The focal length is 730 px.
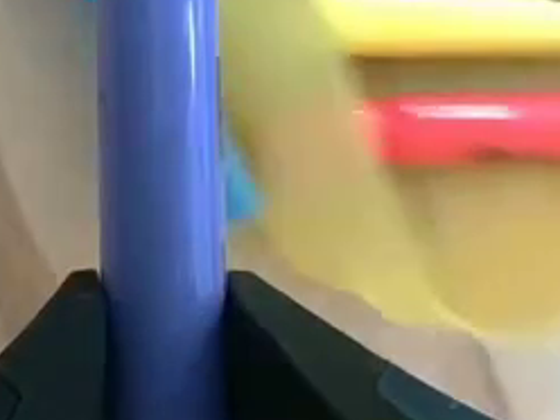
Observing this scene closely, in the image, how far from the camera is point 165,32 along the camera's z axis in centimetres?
9.5

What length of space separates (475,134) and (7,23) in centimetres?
11.1

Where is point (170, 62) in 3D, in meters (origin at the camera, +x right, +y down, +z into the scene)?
(-0.014, -0.019, 0.095)

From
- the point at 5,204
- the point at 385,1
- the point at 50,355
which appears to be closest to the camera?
the point at 50,355

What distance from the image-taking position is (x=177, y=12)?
96 millimetres

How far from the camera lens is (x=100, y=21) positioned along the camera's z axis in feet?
0.321

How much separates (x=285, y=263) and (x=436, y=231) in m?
0.041

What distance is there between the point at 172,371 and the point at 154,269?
1.3cm

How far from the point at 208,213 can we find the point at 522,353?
5.18 inches

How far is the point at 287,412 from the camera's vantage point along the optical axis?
0.081 meters

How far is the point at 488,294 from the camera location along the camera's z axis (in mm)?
201

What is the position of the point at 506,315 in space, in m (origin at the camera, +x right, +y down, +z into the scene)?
(0.054, 0.026, 0.202)

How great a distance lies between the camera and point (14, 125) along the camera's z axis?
0.158 metres

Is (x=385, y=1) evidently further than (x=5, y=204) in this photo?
Yes

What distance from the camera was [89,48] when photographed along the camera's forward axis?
16.6 centimetres

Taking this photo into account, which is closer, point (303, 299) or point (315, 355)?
point (315, 355)

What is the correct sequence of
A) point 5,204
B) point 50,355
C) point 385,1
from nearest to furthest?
point 50,355 < point 5,204 < point 385,1

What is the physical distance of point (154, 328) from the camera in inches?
3.64

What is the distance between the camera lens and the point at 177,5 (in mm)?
96

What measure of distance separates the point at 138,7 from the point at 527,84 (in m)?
0.134

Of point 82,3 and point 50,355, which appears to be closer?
point 50,355

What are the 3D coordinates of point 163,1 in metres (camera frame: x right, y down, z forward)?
(-0.015, -0.028, 0.095)

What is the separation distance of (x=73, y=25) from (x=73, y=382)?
0.116 meters
